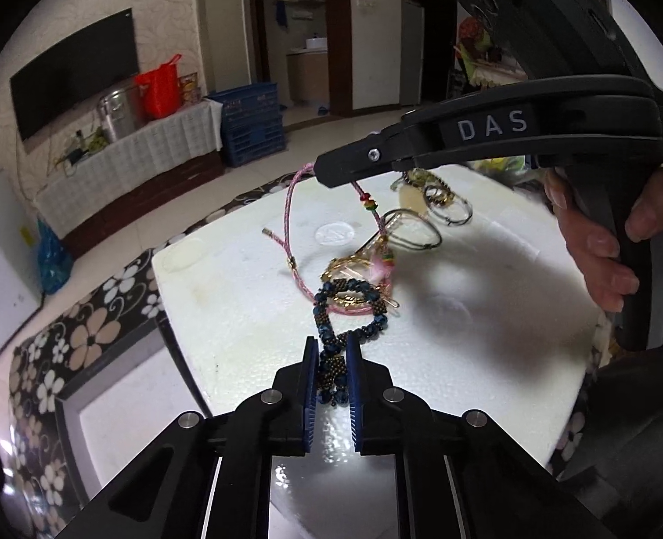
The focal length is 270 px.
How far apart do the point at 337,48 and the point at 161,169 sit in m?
1.971

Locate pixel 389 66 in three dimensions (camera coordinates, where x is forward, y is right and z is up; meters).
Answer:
(2.281, 0.613, 2.199)

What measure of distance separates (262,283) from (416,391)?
0.361 ft

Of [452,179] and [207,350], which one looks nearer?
[207,350]

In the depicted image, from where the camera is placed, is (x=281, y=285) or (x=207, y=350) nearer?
(x=207, y=350)

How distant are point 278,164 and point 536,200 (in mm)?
1483

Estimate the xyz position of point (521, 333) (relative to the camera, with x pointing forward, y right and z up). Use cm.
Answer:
(13.0, 11.4, -3.7)

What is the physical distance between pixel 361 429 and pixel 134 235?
1.535 meters

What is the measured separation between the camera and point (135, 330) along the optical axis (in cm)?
20.4

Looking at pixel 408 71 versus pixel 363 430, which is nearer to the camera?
pixel 363 430

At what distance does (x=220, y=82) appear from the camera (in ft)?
4.691

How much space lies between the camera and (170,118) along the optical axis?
42.55 inches

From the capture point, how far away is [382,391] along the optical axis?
0.256ft

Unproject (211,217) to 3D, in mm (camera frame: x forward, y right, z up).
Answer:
(401, -193, 85)

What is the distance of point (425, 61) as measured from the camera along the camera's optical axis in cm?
270.9

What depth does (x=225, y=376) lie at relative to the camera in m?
0.122

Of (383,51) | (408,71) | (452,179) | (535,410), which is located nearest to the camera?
(535,410)

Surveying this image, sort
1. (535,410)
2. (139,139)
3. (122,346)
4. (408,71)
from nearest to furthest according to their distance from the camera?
(535,410) → (122,346) → (139,139) → (408,71)

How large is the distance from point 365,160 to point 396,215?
0.104 meters

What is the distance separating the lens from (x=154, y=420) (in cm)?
17.8

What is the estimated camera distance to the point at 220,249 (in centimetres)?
19.2

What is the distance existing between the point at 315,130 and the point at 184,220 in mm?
1435

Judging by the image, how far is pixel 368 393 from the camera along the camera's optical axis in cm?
7.8
